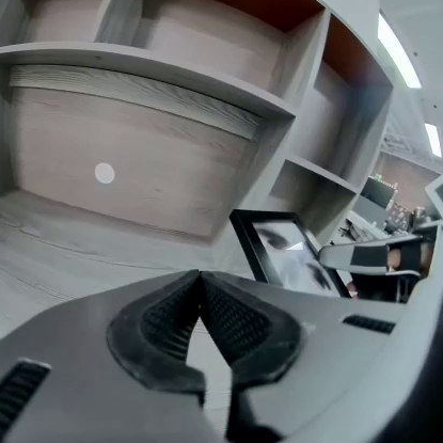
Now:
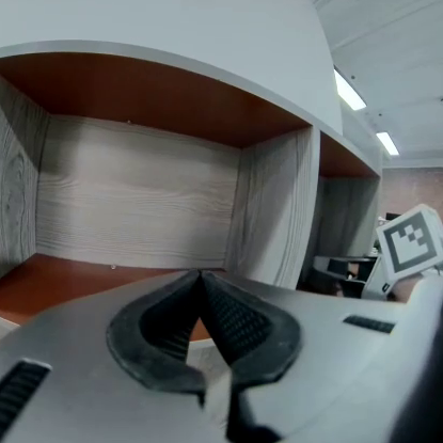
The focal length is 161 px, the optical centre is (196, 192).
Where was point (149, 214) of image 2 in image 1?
[215, 53]
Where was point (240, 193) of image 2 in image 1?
[280, 57]
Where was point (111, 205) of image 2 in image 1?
[190, 42]
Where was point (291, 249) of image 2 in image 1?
[309, 63]
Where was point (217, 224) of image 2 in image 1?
[260, 75]
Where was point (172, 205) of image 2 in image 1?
[231, 52]
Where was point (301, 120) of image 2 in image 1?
[317, 2]
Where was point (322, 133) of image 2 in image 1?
[333, 16]
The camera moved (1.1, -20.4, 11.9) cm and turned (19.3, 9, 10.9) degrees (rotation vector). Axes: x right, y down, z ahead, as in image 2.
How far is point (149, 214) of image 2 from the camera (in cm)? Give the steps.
Match in image 1: (215, 53)
Lens distortion: too large to triangulate
Depth by eye ≈ 21.9 cm
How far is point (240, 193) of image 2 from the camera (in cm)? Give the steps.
Match in image 1: (280, 57)
Lens distortion: too large to triangulate
Depth by eye ≈ 24.2 cm
